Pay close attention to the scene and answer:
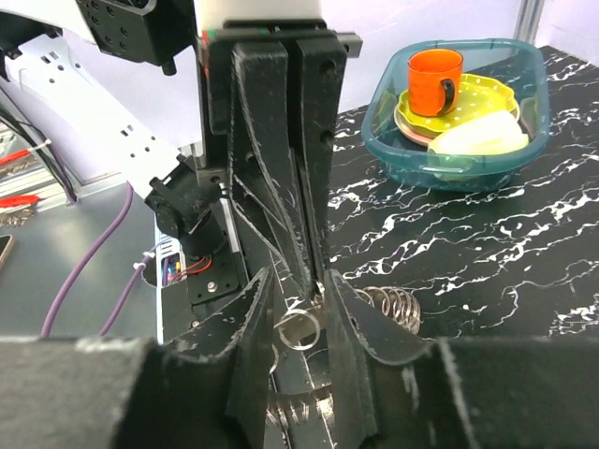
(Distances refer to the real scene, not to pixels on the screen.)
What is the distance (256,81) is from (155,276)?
45.7 centimetres

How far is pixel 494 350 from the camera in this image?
0.03 m

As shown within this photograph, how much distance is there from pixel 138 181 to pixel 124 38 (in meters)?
0.21

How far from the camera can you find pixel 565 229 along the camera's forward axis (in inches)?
18.33

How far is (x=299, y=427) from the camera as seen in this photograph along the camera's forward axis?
0.37m

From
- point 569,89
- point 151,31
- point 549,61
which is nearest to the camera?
point 151,31

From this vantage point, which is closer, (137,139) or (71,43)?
(137,139)

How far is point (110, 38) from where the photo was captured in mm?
252

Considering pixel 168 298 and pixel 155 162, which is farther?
pixel 168 298

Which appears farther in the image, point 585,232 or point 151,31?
point 585,232

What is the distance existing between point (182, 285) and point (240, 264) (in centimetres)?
8.6

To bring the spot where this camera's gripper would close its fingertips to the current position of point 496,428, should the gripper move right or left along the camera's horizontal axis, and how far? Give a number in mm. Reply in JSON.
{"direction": "right", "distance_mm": 17}

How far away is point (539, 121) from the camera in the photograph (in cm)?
49.1

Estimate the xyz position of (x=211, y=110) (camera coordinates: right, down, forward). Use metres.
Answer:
(-0.043, -0.055, 0.171)

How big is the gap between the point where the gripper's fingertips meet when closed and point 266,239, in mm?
67

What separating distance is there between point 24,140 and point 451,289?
2.437 ft

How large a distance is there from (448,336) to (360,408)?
38.5cm

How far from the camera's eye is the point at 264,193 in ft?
0.65

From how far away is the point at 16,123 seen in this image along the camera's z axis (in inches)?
24.59

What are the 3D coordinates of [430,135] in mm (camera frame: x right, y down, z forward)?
(214, -157, 613)

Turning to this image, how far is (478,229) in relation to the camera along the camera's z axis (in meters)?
0.49

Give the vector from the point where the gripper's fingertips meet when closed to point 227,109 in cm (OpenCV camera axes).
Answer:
(-3.4, -7.5, 2.3)

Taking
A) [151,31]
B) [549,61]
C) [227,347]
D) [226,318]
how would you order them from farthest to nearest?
[549,61]
[151,31]
[226,318]
[227,347]

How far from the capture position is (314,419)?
374 millimetres

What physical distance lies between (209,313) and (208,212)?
13.5 cm

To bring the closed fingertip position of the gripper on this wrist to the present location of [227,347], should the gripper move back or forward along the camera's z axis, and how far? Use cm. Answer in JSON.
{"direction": "back", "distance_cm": 7.7}

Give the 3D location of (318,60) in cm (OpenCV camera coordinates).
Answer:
(0.7, -7.4, 16.0)
